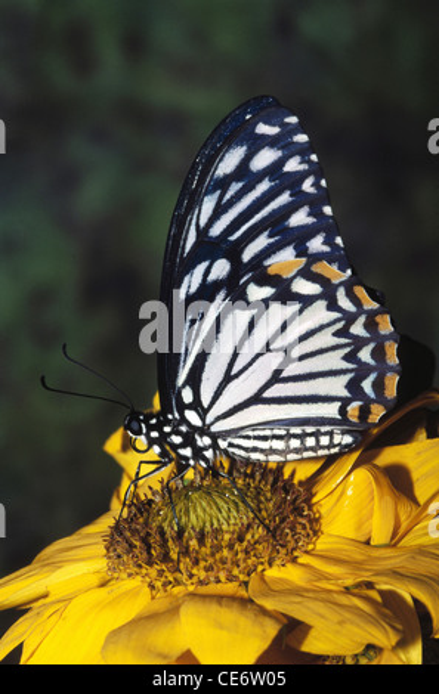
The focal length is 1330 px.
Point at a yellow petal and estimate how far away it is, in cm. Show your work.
Position in the image: (328, 616)
Edges: (250, 592), (399, 637)
Size in pixels = √((399 − 250)² + (637 − 592)²) = 156 px
Physical size ≈ 1.9 cm
Distance = focal length × physical size ÷ size in pixels = 1330 × 1.9 ÷ 156 = 16.2 cm
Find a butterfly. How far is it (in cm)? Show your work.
Position in the image: (293, 327)
Edges: (260, 96), (266, 459)
Size in pixels = √((266 − 260)² + (459 − 96)²) = 363 px
Physical size ≈ 5.6 cm
Distance = focal length × physical size ÷ size in pixels = 1330 × 5.6 ÷ 363 = 20.5 cm
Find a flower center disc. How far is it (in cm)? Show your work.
Position in the image: (213, 529)
Edges: (107, 554), (312, 508)
Size in pixels = √((312 − 107)² + (554 − 508)²) = 210 px
Physical size ≈ 3.0 cm
Distance = focal length × physical size ÷ size in pixels = 1330 × 3.0 ÷ 210 = 19.0 cm
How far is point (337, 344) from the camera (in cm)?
20.8
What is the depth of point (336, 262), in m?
0.202
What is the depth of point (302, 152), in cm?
20.1
